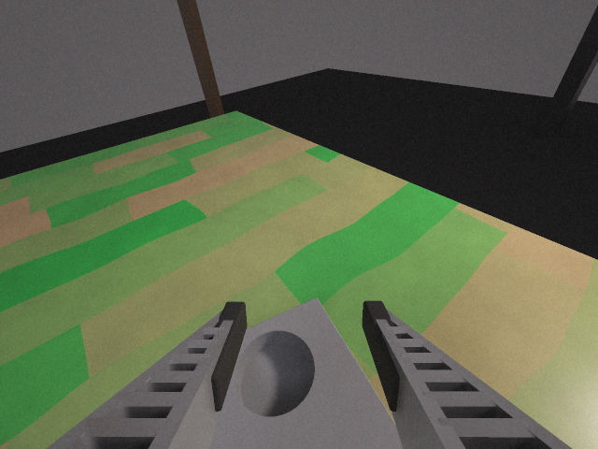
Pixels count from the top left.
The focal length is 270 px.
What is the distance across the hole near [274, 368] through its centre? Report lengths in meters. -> About 0.048 meters
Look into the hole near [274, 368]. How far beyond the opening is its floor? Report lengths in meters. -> About 0.018 meters
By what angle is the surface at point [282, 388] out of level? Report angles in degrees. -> About 0°
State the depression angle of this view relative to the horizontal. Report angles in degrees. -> About 39°
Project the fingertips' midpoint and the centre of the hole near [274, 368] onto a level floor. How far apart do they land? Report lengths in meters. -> About 0.026 meters
